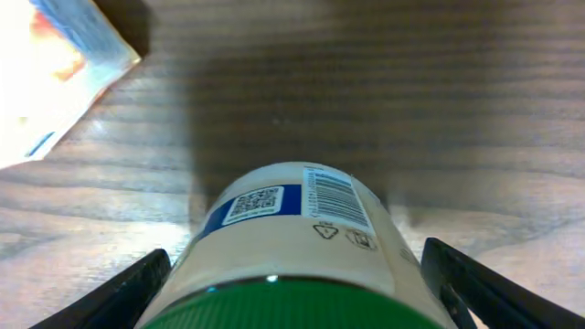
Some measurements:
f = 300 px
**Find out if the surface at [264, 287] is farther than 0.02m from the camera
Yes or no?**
Yes

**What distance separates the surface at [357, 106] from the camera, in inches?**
That's 3.9in.

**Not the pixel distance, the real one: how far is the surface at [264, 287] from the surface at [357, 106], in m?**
Around 0.067m, point to point.

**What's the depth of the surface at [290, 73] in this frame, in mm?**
96mm.

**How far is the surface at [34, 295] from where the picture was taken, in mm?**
I'd say 123mm.

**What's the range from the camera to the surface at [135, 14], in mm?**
I'd say 93mm.

